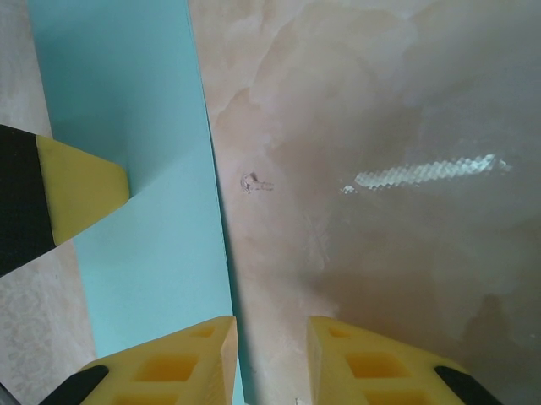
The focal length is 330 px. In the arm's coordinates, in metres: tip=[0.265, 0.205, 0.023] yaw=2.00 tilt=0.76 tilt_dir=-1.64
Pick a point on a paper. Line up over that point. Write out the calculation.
Paper: pixel (144, 253)
Where the gripper would land: (304, 313)
Gap right in the picture ≈ -0.095 m
Gap up in the picture ≈ 0.003 m
Picture right, in the arm's axes = (cos(yaw), sin(yaw)) = (cos(2.00), sin(2.00)) = (-0.416, 0.909)
Picture up, in the arm's axes = (-sin(yaw), cos(yaw)) = (-0.909, -0.416)
Move = gap right * picture right + gap up * picture up = -0.095 * (-0.416, 0.909) + 0.003 * (-0.909, -0.416) = (0.037, -0.088) m
New position = tip + move = (0.265, 0.205) + (0.037, -0.088) = (0.302, 0.117) m
Distance to move = sqrt(0.037^2 + (-0.088)^2) = 0.095 m
Lined up before moving (within 0.02 m)? 0.095 >= 0.02, so no
